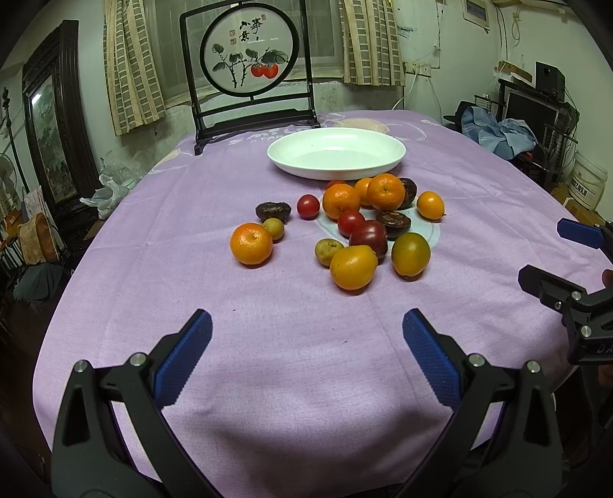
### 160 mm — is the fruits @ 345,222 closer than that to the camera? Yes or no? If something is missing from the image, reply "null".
no

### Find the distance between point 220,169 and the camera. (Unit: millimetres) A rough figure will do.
438 mm

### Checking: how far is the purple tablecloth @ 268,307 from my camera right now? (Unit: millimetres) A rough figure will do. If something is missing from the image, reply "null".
196 mm

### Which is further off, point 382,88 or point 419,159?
point 382,88

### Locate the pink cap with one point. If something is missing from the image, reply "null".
null

